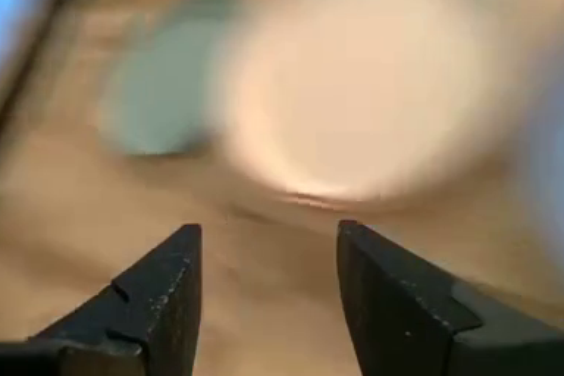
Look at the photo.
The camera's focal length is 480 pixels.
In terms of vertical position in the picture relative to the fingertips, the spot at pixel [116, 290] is further down.
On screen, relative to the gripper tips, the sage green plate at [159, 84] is higher.
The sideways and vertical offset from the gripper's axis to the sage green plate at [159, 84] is 3 inches to the left and 2 inches down.
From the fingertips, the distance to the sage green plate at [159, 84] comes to 16 inches.
